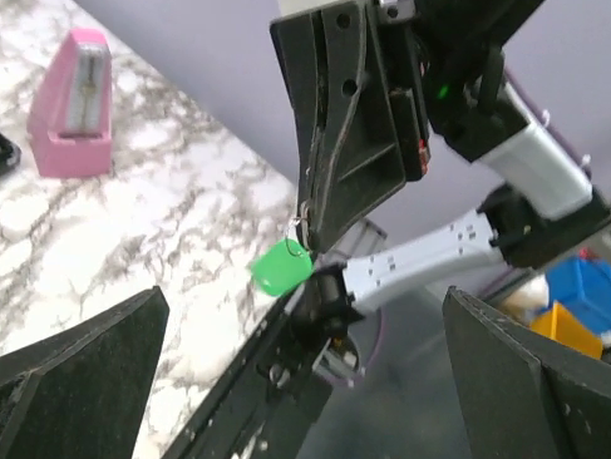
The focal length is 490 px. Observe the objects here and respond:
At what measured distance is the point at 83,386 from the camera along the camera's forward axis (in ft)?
0.33

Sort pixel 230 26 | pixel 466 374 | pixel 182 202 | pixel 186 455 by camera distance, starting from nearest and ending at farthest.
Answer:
pixel 466 374
pixel 186 455
pixel 182 202
pixel 230 26

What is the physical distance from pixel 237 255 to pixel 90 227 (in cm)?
21.5

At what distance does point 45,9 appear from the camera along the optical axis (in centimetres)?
87.1

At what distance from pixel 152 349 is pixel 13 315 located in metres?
0.53

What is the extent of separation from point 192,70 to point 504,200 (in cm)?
64.9

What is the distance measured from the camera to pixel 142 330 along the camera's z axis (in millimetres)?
131

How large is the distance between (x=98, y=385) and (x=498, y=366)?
0.283 feet

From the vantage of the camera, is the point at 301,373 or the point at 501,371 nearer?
the point at 501,371

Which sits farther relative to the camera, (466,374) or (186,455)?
(186,455)

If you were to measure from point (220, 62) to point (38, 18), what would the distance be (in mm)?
308

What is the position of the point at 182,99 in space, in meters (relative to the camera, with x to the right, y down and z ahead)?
(-0.225, -0.238, 0.915)

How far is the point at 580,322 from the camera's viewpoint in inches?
40.27

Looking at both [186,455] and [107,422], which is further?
[186,455]

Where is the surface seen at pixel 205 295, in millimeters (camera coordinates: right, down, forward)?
(-143, 95, 709)

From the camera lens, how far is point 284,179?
0.93 m

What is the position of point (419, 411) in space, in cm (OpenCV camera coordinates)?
(18.4, 29.4, 77.7)

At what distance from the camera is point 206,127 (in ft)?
2.97

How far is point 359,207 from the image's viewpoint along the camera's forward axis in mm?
259

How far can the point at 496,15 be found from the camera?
0.980ft

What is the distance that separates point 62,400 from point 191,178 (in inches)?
29.50

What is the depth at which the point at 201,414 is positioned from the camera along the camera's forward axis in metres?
0.61

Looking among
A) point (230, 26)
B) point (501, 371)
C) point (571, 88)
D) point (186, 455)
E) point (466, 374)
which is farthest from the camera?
point (230, 26)
